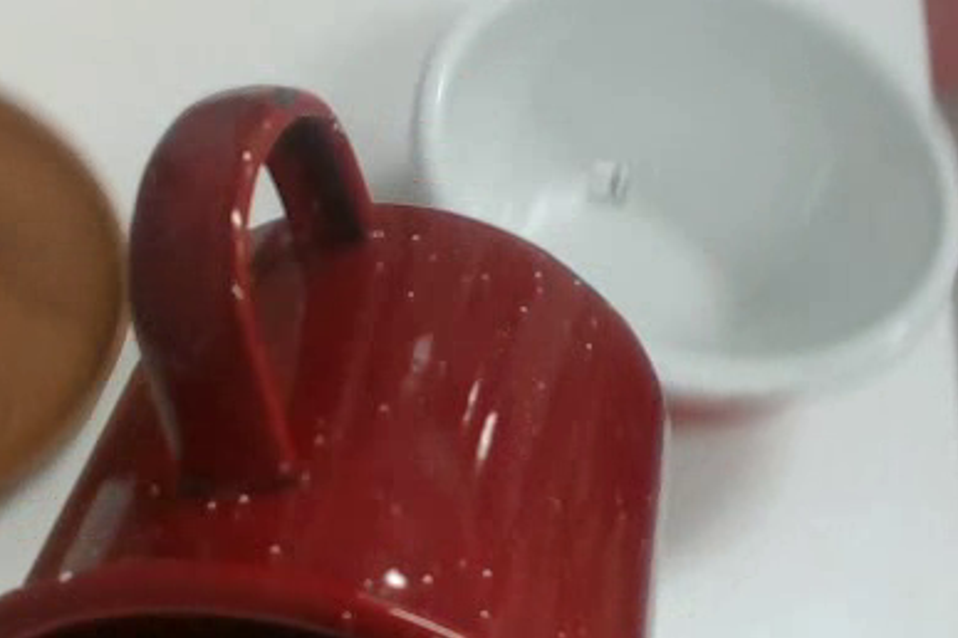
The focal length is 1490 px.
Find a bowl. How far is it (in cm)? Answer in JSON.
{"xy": [684, 129], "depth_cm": 47.0}
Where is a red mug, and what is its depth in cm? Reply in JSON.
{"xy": [342, 567], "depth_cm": 13.4}
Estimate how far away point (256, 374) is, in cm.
13.5
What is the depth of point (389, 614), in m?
0.132
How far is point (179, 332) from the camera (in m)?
0.131
